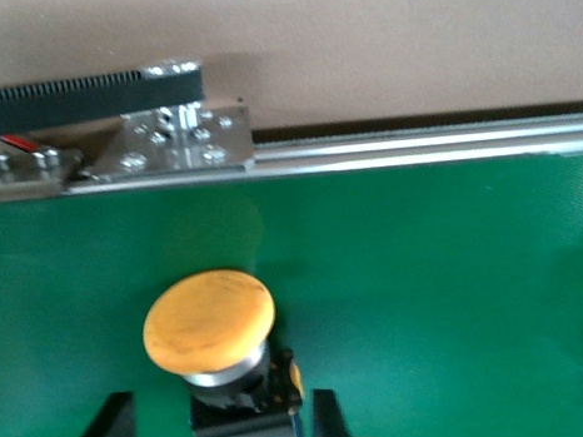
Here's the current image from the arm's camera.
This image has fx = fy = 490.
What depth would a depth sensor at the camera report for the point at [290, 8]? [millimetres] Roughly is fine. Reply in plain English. It's about 186 mm away.
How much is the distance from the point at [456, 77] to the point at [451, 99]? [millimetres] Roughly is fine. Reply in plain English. Looks like 9 mm.
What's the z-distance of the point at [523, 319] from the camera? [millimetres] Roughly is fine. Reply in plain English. It's about 178 mm away.
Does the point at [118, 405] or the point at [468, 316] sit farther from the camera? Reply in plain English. The point at [468, 316] is further away.
